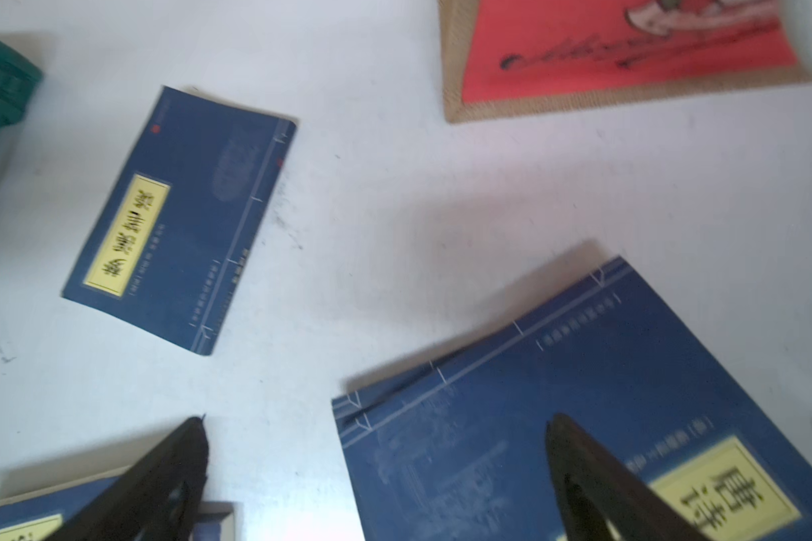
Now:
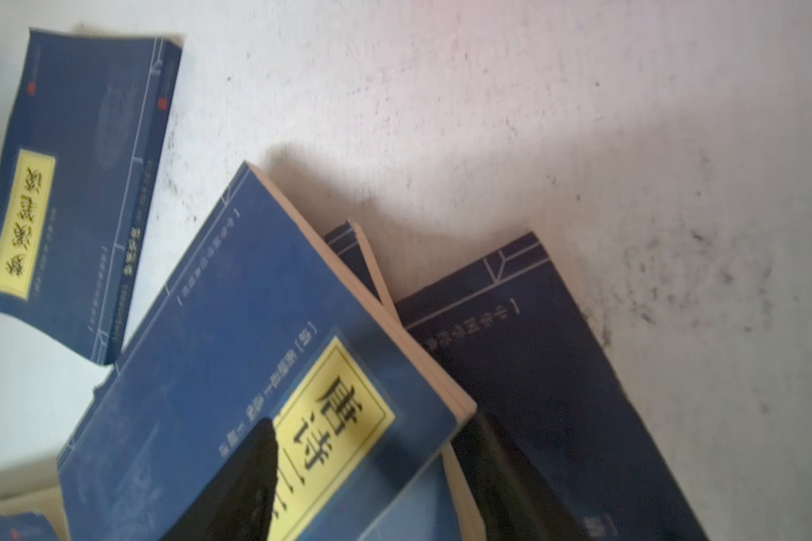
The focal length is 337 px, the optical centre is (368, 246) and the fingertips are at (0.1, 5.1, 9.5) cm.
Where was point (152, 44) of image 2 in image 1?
[277, 121]
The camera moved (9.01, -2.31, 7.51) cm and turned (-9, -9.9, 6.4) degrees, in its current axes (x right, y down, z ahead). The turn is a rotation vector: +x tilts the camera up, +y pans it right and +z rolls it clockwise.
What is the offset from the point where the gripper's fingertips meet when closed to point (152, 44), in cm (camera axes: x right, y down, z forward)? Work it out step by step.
Same point in image 1: (277, 121)
Lens distortion: small
Without the rotation = (277, 121) rotated by (9, 9.9, -6.4) degrees = (316, 71)
Disparity in x = 316 − 152 = 164 px
Pixels from centre = 316 − 368 = -52 px
Depth = (focal length × move right − pixels from centre × move ahead) ÷ disparity = (337 × 9.01 − (-52) × 7.51) ÷ 164 = (3036.37 − (-390.52)) ÷ 164 = 3426.89 ÷ 164 = 20.9 cm
Right of the camera ≈ -13.5 cm
Down from the camera ≈ -11.7 cm
From the fingertips = (right, down, depth) − fingertips = (-13.5, -11.7, 20.9) − (0.1, 5.1, 9.5) = (-13.6, -16.8, 11.4) cm
If I closed now, would that point be between the fingertips? no
